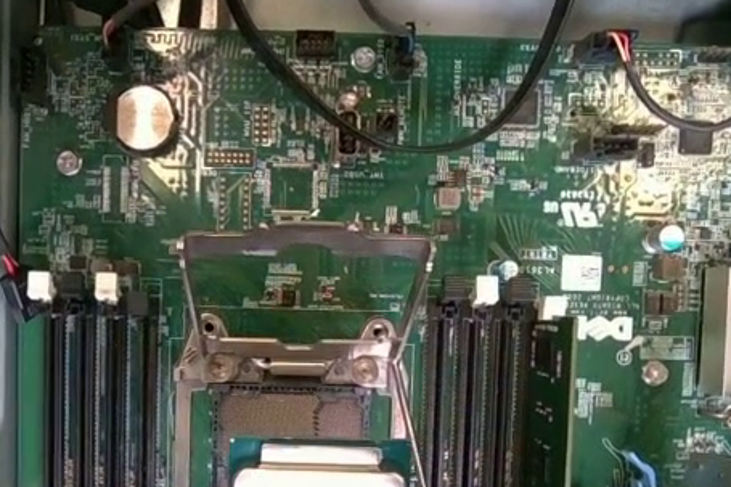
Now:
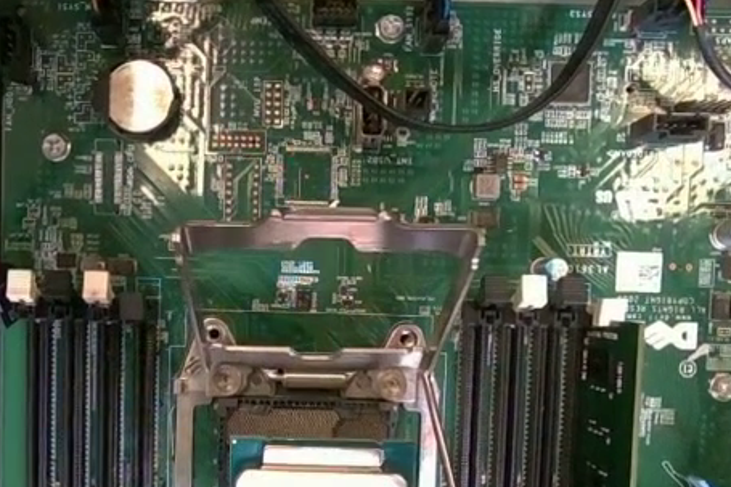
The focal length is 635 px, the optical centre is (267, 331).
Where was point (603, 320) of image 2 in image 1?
[546, 315]
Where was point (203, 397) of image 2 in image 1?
[199, 384]
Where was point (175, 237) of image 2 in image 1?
[178, 244]
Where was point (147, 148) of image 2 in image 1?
[150, 163]
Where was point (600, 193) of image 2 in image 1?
[547, 204]
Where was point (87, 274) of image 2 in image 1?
[98, 275]
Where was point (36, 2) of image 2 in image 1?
[51, 33]
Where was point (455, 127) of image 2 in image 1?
[420, 148]
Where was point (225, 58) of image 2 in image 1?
[219, 84]
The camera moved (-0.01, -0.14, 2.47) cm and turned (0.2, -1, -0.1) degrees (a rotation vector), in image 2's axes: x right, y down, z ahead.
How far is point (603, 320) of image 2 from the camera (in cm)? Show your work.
Match in image 1: (546, 315)
Lens distortion: small
Without the rotation = (546, 315) rotated by (-0.2, 1, 0.1) degrees = (559, 318)
Parallax in x = 559 - 603 = -44 px
Pixels from centre = 559 - 267 = 292 px
Depth = (focal length * move right - pixels from centre * move ahead) / parallax = (635 * (-0.01) - 292 * 2.47) / (-44) = (-6.35 - 721.24) / (-44) = -727.59 / (-44) = 16.5 cm
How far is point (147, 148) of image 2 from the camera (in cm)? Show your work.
Match in image 1: (150, 163)
Lens distortion: small
Without the rotation = (150, 163) rotated by (-0.2, 1, 0.1) degrees = (162, 166)
Parallax in y = 166 - 148 = 18 px
Pixels from centre = 166 - 331 = -165 px
Depth = (focal length * move down - pixels from centre * move ahead) / parallax = (635 * (-0.14) - (-165) * 2.47) / 18 = (-88.9 - (-407.55)) / 18 = 318.65 / 18 = 17.7 cm
